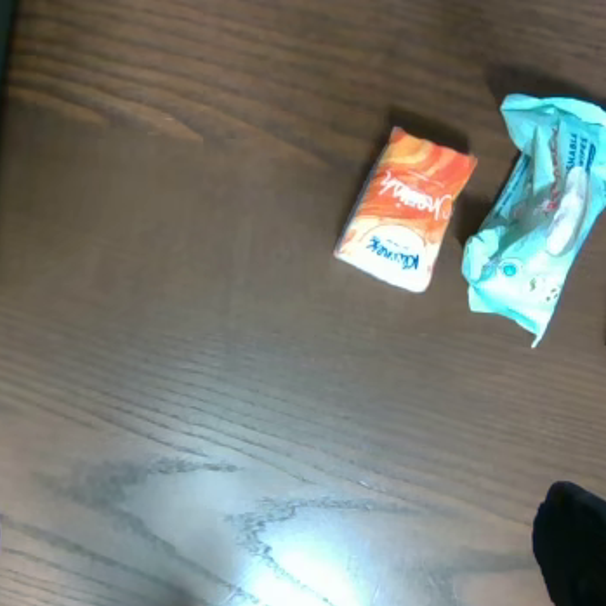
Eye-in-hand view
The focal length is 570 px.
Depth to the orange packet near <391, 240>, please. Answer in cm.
28.6 cm
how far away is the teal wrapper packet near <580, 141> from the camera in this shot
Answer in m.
0.271 m
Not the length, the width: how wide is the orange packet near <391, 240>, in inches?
1.8 in
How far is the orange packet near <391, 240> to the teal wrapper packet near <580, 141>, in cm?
10.1 cm
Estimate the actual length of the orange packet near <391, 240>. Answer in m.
0.072 m
